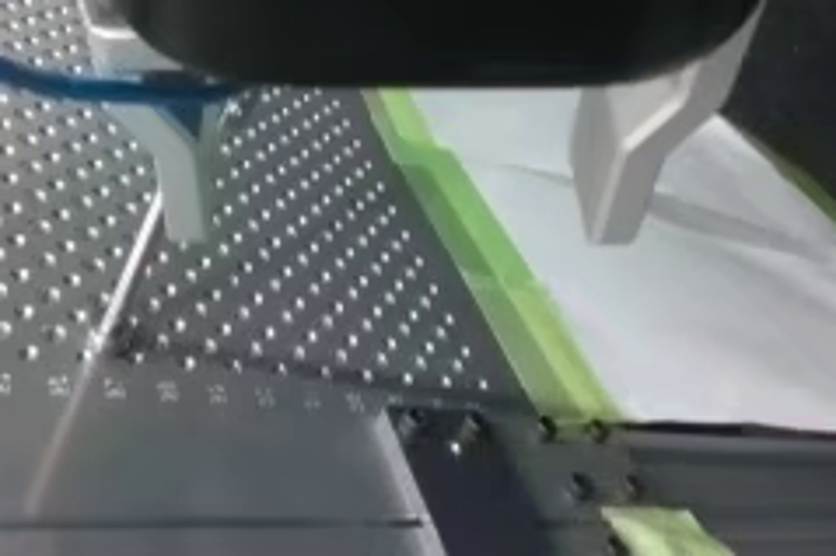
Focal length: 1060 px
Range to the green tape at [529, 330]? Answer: approximately 52 centimetres
